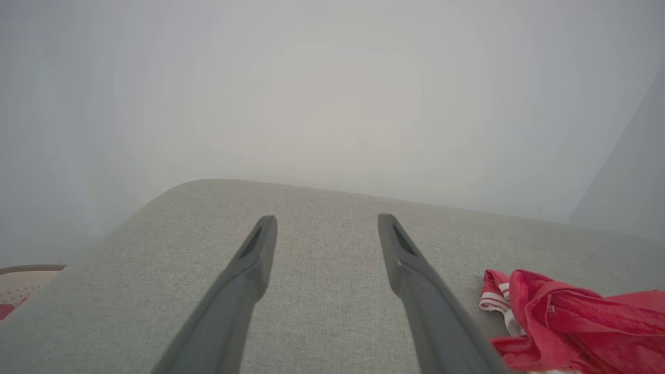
**Question:** Does point [525, 34] or point [492, 151] sit farther from the camera?
**Answer:** point [492, 151]

**Question:** What is the true 3D distance from point [420, 53] to point [452, 15]?
**Answer:** 8.3 cm

**Question:** Tell me the distance from the viewpoint to point [452, 15].
**Answer:** 45.6 cm

**Question:** Any idea how far point [492, 151] is from point [75, 107]?
**Answer:** 93.6 cm

**Question:** What is the depth value of point [75, 107]?
**Answer:** 53.4 cm

**Question:** Roughly how far is point [525, 34] from point [186, 86] in the actual scene?
**Answer:** 67.3 cm

**Question:** How far is point [186, 86] from where the picture was taken?
**Answer:** 51.5 cm

